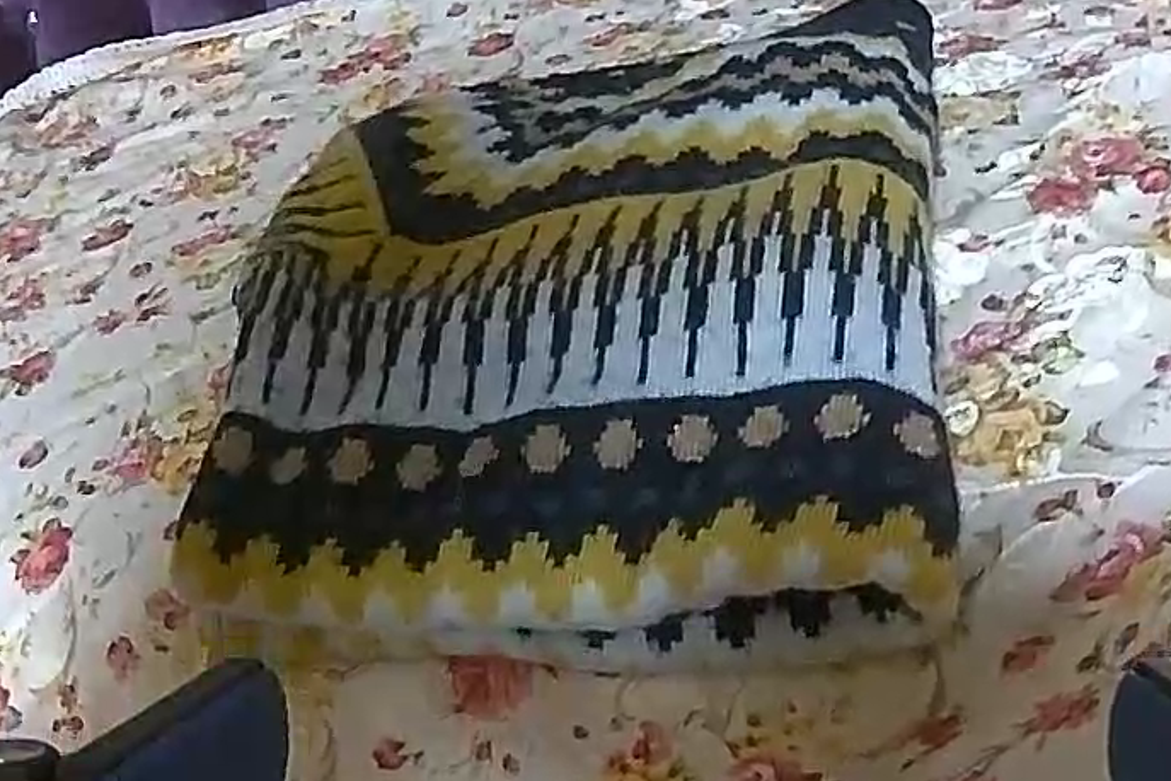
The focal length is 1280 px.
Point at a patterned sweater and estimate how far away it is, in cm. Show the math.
Location: (583, 357)
Edge pixels: (230, 362), (938, 325)
Span in the image = sqrt((938 - 230)^2 + (362 - 325)^2) = 709 px
Real span ≈ 17.7 cm
Distance = focal length * real span / span in the image = 1280 * 17.7 / 709 = 32.0 cm
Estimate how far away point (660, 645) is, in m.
0.276
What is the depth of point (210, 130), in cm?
60.1
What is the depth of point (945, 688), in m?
0.262
